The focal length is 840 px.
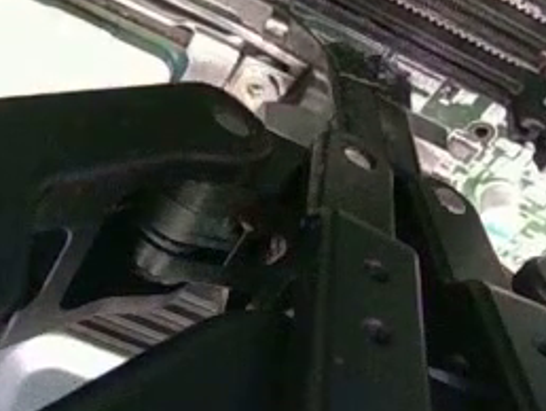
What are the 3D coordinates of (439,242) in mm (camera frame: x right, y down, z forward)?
(22, 5, 112)

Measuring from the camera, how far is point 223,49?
6.13 inches

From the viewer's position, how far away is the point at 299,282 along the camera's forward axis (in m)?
0.091

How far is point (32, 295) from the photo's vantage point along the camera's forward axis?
0.308ft

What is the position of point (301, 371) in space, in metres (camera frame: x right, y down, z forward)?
(0.003, 0.015, 0.076)

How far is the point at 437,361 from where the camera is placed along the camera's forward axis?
10.0cm

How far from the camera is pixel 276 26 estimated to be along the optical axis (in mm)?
153

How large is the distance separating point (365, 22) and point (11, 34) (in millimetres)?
66

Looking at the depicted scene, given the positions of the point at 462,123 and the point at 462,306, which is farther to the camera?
the point at 462,123

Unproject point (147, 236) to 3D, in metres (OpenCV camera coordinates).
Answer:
(-0.016, 0.004, 0.108)

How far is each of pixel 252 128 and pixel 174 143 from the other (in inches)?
0.60

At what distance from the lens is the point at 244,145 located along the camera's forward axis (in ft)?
0.351

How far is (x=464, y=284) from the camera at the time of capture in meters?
0.102

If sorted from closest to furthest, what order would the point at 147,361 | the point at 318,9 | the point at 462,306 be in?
the point at 147,361
the point at 462,306
the point at 318,9

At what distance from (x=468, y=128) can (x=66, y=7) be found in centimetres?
8.1

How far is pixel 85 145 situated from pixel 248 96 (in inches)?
2.90

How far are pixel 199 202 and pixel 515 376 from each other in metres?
0.043

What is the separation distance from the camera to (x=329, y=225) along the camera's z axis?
96 mm

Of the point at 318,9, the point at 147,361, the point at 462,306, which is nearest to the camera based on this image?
the point at 147,361

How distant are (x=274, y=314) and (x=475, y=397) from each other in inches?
0.93

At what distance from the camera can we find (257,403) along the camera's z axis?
77mm

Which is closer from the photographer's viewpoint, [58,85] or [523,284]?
[523,284]
